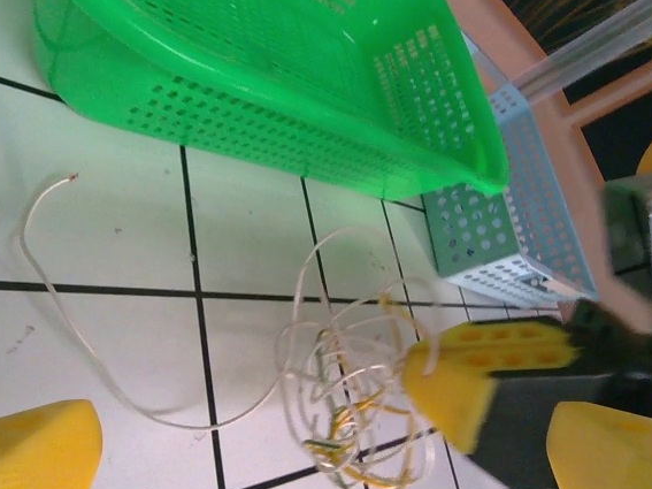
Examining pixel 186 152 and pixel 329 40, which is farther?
pixel 329 40

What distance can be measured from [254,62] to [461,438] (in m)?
0.297

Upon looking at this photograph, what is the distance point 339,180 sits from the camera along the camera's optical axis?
0.338m

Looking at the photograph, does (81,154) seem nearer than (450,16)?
Yes

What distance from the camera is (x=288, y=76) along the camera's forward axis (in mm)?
373

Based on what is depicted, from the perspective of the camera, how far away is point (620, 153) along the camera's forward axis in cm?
70.2

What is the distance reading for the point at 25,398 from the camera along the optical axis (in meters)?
0.167

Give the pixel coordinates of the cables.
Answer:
(352, 399)

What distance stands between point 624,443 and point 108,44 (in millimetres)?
205

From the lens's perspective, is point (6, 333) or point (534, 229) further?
point (534, 229)

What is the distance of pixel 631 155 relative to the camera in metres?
0.691

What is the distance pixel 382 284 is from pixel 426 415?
19.3cm

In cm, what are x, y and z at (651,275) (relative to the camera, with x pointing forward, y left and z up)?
(16.0, -11.4, -1.1)

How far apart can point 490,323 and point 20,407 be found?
0.627 ft

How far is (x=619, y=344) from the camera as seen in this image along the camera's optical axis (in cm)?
17.2

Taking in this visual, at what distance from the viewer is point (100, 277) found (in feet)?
0.676

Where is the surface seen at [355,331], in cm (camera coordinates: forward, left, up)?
(31.9, -2.1, -6.2)

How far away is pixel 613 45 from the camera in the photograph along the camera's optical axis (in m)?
0.710
